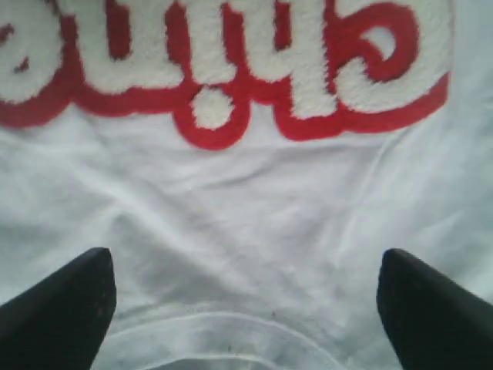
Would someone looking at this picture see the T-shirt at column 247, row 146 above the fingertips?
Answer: Yes.
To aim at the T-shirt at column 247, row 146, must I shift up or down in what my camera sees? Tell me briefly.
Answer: In the picture, up.
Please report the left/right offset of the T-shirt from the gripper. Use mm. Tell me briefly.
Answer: Around 3 millimeters right.
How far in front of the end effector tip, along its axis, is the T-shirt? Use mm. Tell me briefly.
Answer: 83 millimeters from the fingertips.
